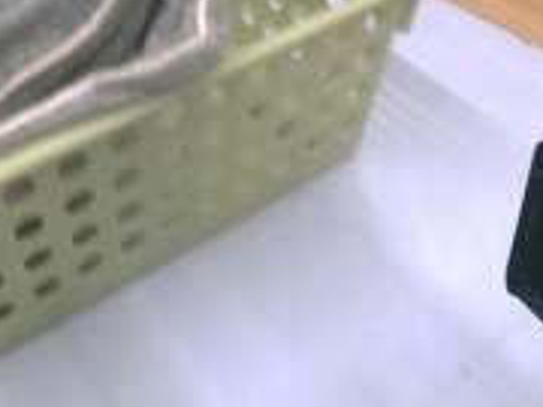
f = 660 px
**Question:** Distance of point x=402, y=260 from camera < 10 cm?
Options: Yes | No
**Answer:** No

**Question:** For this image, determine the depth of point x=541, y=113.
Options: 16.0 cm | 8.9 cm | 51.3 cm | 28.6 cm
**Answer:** 28.6 cm

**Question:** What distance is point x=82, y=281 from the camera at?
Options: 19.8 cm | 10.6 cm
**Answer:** 19.8 cm

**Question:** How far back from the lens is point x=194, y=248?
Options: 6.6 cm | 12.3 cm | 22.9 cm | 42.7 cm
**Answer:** 22.9 cm

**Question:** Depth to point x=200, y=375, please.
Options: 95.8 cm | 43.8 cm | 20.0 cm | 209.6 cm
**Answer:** 20.0 cm

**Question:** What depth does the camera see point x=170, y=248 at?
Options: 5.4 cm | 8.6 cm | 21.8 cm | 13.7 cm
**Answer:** 21.8 cm

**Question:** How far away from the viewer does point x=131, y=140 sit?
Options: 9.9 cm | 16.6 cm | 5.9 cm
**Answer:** 16.6 cm

